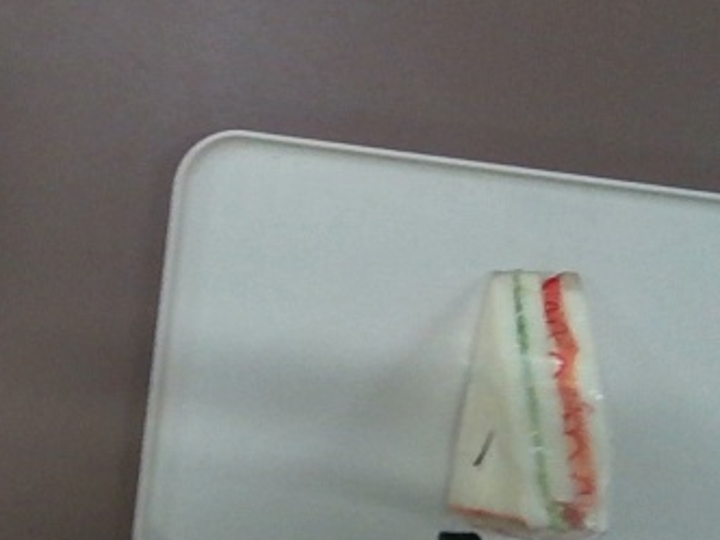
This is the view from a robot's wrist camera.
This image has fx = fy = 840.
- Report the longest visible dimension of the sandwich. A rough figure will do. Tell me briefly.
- The span of the sandwich along its longest direction is 14 centimetres.
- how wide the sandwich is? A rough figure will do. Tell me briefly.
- From the image, the width of the sandwich is estimated at 8 centimetres.
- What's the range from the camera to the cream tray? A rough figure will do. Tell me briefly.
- In camera coordinates, the cream tray has a depth of 48 centimetres.
